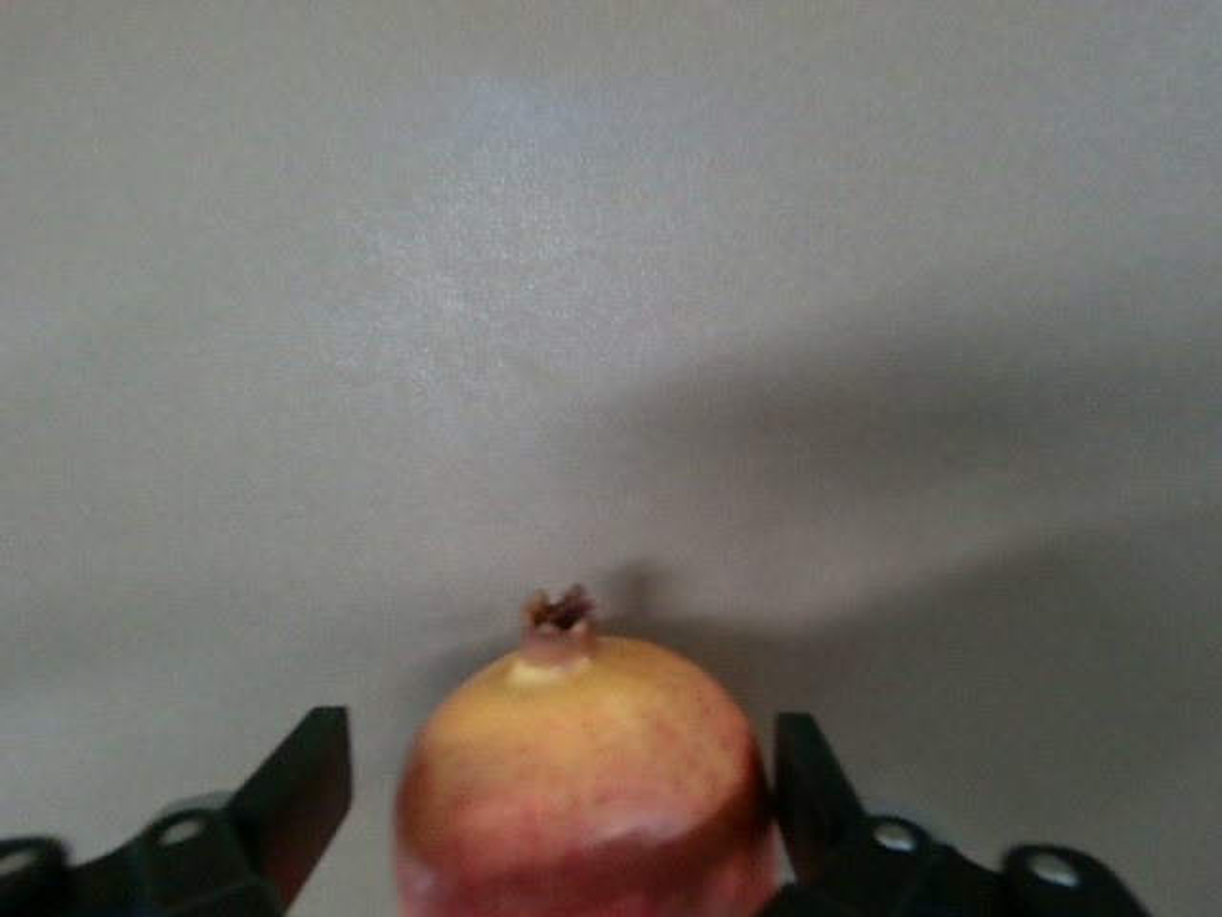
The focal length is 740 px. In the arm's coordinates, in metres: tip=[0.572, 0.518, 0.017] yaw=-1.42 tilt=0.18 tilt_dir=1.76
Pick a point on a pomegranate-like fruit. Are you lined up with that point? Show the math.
Pomegranate-like fruit: pixel (583, 782)
Going straight down, the gripper lands at: (567, 730)
Gap right in the image ~ 0.012 m
Gap up in the image ~ 0.010 m (as if seen from straight overhead; perspective puts the point's pixel below the landing spot)
Image right, in the arm's axes = (cos(yaw), sin(yaw)) = (cos(-1.42), sin(-1.42)) = (0.150, -0.989)
Image up, in the arm's axes = (-sin(yaw), cos(yaw)) = (0.989, 0.150)
Move = gap right * image right + gap up * image up = 0.012 * (0.150, -0.989) + 0.010 * (0.989, 0.150) = (0.012, -0.010) m
New position = tip + move = (0.572, 0.518) + (0.012, -0.010) = (0.584, 0.508) m
Distance to move = sqrt(0.012**2 + (-0.010)**2) = 0.016 m
Lined up (within 0.02 m)? 0.016 < 0.02, so yes
